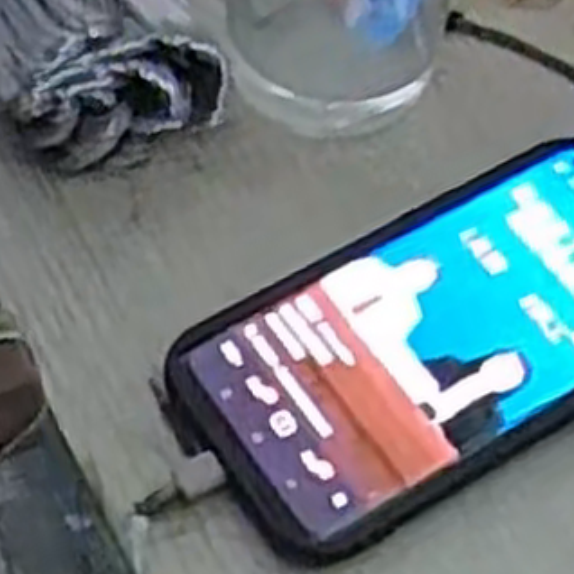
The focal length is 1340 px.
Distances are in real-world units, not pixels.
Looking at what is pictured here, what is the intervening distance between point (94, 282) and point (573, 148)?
0.518 feet

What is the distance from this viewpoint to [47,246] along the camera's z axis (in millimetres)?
416

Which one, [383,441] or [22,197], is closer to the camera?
[383,441]

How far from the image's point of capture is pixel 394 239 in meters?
0.415

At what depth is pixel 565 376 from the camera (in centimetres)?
39.4

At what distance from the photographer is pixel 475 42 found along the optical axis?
0.470 meters

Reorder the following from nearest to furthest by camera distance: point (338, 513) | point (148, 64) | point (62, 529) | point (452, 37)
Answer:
point (62, 529)
point (338, 513)
point (148, 64)
point (452, 37)

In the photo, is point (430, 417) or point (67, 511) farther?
point (430, 417)

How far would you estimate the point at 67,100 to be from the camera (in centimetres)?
41.0

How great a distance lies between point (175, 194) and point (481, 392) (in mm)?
116

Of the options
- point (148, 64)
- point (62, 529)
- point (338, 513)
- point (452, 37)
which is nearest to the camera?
point (62, 529)

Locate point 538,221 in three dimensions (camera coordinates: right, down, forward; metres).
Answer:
(0.078, -0.021, 0.421)

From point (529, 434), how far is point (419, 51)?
131mm

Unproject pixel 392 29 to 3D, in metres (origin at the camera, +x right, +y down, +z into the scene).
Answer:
(0.035, -0.085, 0.442)

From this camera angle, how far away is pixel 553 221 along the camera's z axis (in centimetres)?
42.1

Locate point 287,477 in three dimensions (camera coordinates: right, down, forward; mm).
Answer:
(0, 52, 371)

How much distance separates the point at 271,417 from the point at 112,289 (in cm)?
6.8

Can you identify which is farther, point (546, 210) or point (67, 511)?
point (546, 210)

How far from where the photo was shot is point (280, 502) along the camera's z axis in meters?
0.368

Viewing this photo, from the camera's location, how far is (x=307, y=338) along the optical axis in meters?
0.395

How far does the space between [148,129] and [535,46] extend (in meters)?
0.141

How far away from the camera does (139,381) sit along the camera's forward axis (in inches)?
15.40
